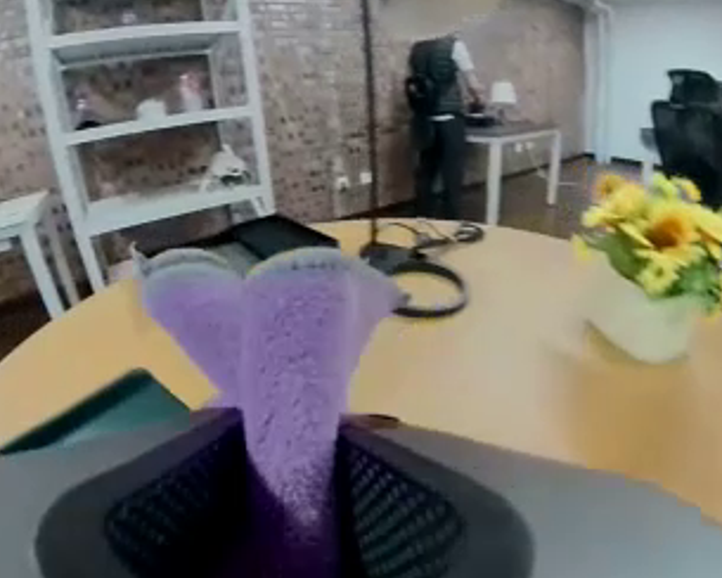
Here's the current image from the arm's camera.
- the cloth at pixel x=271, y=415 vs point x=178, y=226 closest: The cloth at pixel x=271, y=415
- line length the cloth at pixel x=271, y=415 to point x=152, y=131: 245.7 cm
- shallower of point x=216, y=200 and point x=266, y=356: Point x=266, y=356
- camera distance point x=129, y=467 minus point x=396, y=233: -62.9 cm
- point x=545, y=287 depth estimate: 52.1 cm
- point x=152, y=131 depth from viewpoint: 190.1 cm
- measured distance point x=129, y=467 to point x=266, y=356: 4.2 cm
